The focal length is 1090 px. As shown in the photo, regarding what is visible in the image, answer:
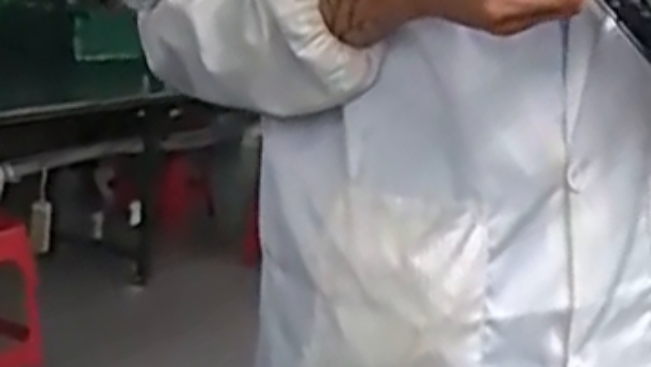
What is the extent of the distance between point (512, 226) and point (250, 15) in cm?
24.0

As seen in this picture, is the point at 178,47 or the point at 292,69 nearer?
the point at 292,69

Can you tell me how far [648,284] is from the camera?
857 millimetres

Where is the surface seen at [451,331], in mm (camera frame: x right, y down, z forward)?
(89, 105, 777)

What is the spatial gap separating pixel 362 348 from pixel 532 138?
196 mm

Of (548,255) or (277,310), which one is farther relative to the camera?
(277,310)

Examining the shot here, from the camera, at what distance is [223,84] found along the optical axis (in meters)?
0.818

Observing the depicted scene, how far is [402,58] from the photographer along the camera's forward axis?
0.801m

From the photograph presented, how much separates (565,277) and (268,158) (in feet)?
0.844

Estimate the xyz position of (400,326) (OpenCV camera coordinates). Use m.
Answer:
(0.053, 0.101, 0.778)

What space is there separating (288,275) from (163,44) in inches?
8.58

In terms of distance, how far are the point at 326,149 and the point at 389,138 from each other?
8.2cm

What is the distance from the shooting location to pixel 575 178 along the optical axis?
31.95 inches

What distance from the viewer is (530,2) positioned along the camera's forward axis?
676 mm

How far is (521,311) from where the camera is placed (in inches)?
31.13

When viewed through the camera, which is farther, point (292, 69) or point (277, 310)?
point (277, 310)

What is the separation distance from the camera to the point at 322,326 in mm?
808

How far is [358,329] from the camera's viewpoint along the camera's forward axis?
0.791 meters

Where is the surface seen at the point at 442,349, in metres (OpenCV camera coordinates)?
(0.083, 0.118, 0.781)

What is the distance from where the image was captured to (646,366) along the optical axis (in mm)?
873

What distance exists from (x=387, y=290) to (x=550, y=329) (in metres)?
0.128
